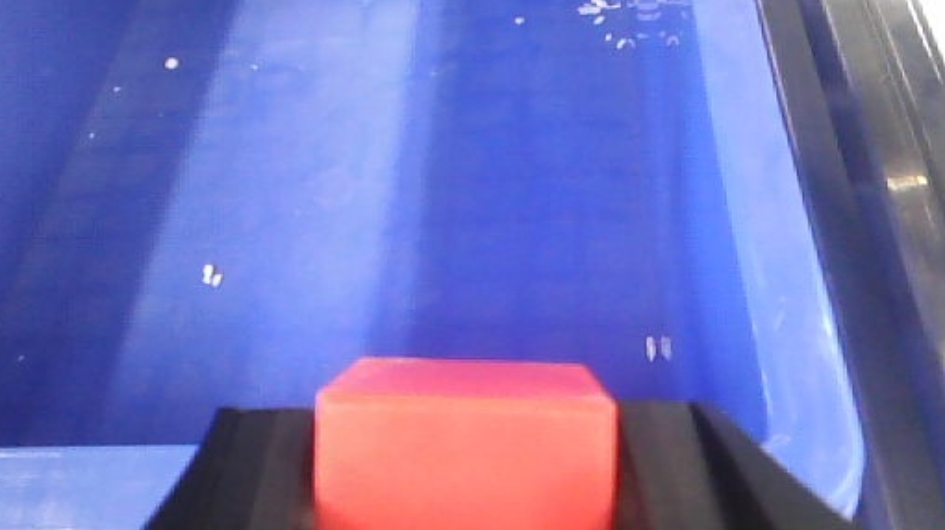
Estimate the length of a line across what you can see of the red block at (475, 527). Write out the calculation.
Physical size ~ 3.2 cm
Edges: (317, 526), (609, 529)
Apparent size = sqrt((609 - 317)**2 + (529 - 526)**2) = 292 px
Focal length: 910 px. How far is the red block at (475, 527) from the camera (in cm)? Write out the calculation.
Depth = focal length * physical size / apparent size = 910 * 3.2 / 292 = 10.0 cm
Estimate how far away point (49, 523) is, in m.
0.191
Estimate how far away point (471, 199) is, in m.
0.454
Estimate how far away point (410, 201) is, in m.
0.459
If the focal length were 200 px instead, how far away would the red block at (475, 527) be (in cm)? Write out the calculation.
Depth = focal length * physical size / apparent size = 200 * 3.2 / 292 = 2.2 cm
